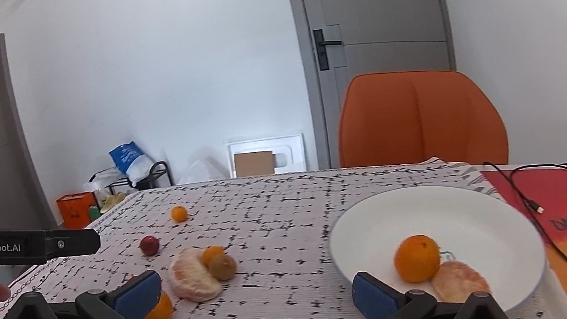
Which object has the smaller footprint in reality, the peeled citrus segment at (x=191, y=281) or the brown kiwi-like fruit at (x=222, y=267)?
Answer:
The brown kiwi-like fruit
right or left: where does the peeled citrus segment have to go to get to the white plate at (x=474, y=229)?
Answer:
Right
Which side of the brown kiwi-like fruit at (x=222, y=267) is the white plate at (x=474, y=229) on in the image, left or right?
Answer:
Right
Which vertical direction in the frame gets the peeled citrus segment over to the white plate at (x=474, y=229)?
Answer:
Up
